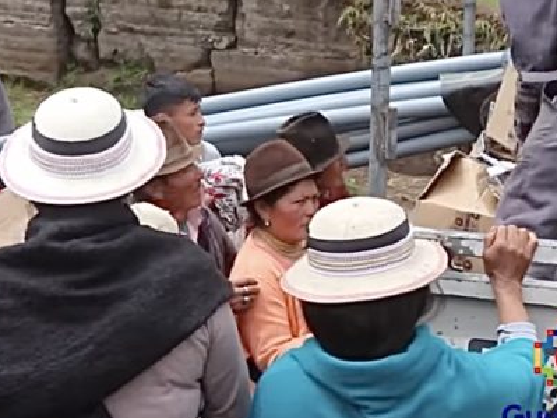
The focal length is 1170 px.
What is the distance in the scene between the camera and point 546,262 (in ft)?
9.27

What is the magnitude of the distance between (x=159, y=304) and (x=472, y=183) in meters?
1.95

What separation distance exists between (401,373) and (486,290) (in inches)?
31.1

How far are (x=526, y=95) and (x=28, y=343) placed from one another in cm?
208

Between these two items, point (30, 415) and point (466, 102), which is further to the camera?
point (466, 102)

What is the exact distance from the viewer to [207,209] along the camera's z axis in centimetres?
383

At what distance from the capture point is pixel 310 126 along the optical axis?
3.78 meters

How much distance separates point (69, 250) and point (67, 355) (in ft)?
0.63

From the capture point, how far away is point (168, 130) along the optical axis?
12.2 ft

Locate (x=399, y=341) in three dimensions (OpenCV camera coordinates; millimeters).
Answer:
(221, 242, 2146)

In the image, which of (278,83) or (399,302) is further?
(278,83)

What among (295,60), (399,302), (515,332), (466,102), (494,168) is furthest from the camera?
(295,60)

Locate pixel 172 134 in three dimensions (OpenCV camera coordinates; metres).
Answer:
(-0.33, -0.23, 3.64)

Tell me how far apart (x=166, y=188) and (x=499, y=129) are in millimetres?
1373

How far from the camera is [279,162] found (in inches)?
131

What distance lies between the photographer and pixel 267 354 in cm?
306

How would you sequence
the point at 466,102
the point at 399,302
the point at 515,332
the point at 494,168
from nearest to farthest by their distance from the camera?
the point at 399,302 < the point at 515,332 < the point at 494,168 < the point at 466,102

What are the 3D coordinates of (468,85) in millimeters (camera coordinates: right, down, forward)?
(947, -614, 5866)

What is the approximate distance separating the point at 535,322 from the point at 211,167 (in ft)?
5.62

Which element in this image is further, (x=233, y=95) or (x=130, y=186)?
(x=233, y=95)

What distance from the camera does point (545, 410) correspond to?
2.83 metres

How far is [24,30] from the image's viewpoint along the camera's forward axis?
9562mm

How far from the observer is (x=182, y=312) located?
221 centimetres
